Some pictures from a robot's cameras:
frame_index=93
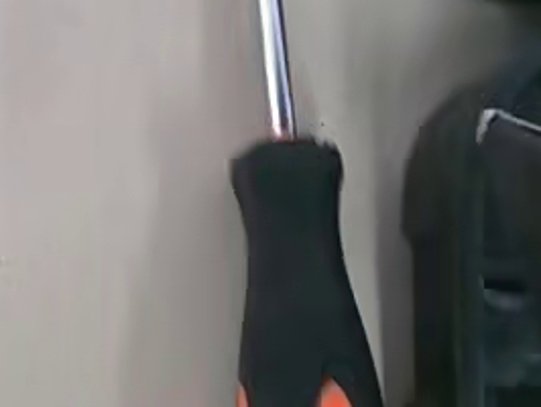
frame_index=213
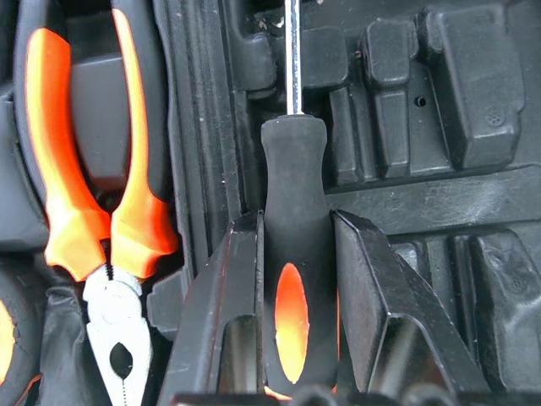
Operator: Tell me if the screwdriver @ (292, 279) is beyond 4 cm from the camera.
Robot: Yes
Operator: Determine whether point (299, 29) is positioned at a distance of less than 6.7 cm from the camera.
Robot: No
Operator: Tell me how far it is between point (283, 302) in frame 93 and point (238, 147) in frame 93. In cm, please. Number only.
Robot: 3.2
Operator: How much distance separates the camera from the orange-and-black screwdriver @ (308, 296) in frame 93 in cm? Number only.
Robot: 14.5
